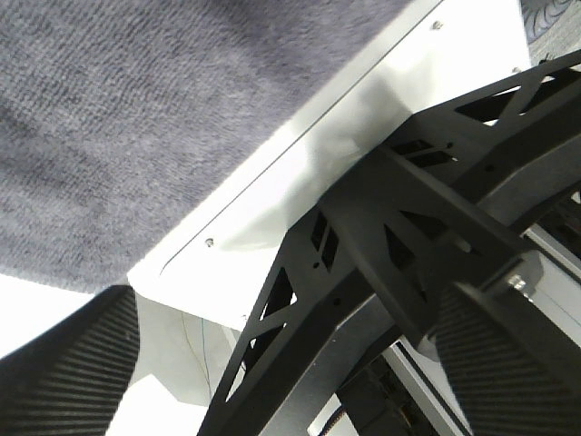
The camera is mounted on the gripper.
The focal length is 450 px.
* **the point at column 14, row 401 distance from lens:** 6.7 cm.
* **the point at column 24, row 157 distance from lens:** 12.9 cm.
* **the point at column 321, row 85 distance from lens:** 16.6 cm.
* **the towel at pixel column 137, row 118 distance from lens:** 13.6 cm.
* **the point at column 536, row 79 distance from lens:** 34.9 cm.
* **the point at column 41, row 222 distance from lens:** 14.6 cm.
